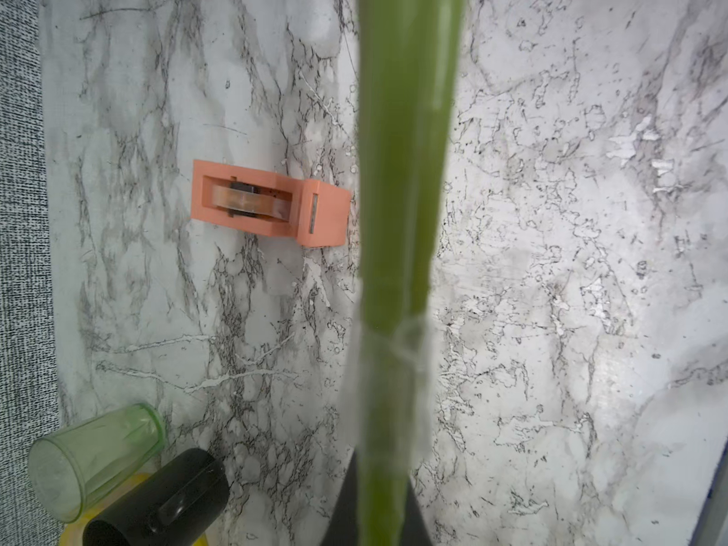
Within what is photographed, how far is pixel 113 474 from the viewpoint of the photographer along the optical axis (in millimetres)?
309

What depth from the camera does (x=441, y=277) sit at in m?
0.239

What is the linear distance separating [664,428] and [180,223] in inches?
17.11

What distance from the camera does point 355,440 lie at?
0.279 metres

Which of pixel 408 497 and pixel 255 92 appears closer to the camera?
pixel 408 497

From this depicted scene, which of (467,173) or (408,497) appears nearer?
(408,497)

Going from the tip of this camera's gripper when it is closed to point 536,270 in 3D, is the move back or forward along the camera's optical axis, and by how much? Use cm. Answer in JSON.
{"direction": "forward", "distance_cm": 12.3}

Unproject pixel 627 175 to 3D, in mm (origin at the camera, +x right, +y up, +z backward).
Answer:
(170, 59, -194)

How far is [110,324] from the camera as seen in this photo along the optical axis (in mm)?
369

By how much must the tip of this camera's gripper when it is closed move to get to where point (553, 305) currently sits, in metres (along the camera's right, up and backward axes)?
(0.133, 0.030, -0.121)

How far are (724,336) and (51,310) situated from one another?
668mm

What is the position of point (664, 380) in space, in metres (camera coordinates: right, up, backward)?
(0.200, -0.067, -0.198)

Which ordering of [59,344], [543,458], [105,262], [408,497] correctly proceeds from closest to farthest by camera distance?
[408,497]
[543,458]
[105,262]
[59,344]

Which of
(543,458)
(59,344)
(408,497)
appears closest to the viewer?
(408,497)

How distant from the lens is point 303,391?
11.47 inches

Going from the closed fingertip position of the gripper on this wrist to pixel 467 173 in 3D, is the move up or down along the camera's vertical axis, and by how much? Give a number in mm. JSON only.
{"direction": "up", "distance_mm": 121}

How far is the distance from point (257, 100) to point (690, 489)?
16.86 inches

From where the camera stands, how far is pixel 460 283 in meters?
0.235

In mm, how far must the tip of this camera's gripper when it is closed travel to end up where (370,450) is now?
7

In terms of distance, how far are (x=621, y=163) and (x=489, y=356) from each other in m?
0.149

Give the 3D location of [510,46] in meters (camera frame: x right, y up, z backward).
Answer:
(0.100, 0.145, -0.209)

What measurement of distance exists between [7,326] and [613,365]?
26.65 inches

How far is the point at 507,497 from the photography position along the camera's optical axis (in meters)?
0.239

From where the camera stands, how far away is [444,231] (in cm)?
23.5

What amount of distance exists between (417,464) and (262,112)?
0.320m

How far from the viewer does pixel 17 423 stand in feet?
1.419

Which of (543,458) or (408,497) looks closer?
(408,497)
